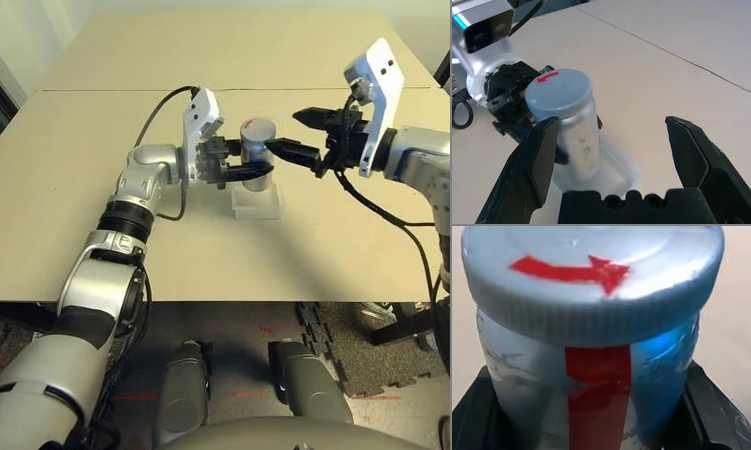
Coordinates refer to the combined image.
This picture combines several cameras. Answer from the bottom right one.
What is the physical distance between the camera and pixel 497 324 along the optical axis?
77 millimetres

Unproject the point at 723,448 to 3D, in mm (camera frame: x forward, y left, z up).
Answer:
(89, -30, -27)

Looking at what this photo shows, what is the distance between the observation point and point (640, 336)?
0.07 m

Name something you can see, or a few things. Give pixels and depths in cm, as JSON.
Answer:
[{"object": "grey cap", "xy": [592, 268], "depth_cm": 7.3}]

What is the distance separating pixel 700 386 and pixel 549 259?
0.06 meters

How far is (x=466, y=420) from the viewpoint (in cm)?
9.5

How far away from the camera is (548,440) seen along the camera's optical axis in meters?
0.10

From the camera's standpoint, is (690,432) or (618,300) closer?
(618,300)

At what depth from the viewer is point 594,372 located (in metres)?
0.08

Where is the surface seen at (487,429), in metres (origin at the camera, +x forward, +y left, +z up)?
(0.093, 0.031, -0.025)

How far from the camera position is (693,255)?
78 mm

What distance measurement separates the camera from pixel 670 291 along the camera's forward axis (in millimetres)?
71

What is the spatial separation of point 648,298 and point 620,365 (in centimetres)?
1.7

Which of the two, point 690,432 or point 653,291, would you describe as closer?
point 653,291

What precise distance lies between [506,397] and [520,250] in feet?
0.14

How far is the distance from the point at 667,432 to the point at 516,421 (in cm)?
4.7

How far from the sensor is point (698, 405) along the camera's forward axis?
0.10 m
